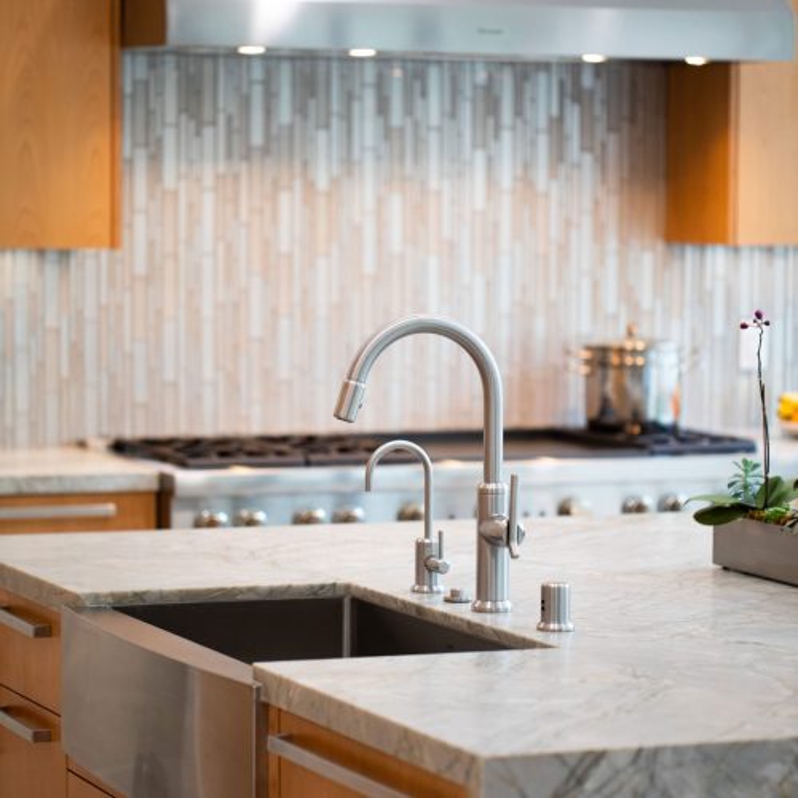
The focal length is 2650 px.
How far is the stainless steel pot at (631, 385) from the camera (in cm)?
724.3
